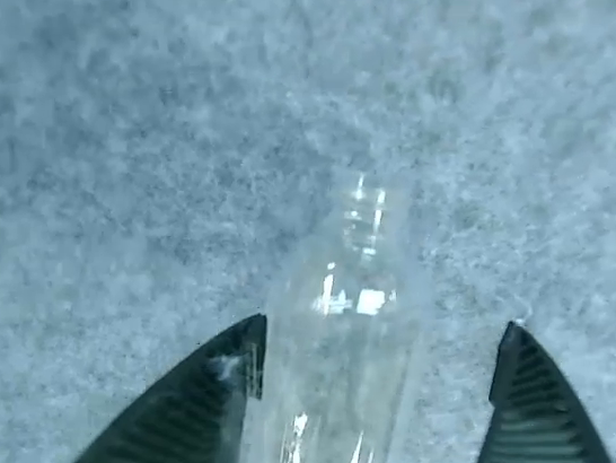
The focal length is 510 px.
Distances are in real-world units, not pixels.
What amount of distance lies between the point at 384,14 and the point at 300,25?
0.067 feet

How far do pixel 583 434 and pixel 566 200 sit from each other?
7.0cm

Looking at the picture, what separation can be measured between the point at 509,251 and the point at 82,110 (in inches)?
4.71

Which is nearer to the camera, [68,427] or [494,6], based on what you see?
[494,6]

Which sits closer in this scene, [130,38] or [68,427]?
[130,38]

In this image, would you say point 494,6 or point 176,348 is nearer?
point 494,6

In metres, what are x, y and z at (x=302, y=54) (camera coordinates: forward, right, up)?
(0.126, -0.001, 0.044)

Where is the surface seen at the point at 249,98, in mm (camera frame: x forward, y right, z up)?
(130, -15, 34)

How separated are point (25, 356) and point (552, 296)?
0.513 ft

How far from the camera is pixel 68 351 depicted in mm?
154

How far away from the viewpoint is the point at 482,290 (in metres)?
0.14

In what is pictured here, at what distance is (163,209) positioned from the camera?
13.9 centimetres

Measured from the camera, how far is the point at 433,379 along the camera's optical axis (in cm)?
15.5

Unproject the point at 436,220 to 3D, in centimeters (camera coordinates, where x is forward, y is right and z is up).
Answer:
(13.9, 3.5, 0.3)

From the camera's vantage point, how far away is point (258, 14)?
0.405 feet

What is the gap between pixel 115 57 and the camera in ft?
0.42

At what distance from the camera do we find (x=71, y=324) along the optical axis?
151 millimetres

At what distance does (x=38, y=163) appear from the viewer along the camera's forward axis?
136mm

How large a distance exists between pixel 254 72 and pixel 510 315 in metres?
0.10

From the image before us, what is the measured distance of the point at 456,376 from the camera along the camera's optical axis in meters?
0.15

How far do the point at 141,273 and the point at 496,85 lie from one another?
0.354 feet
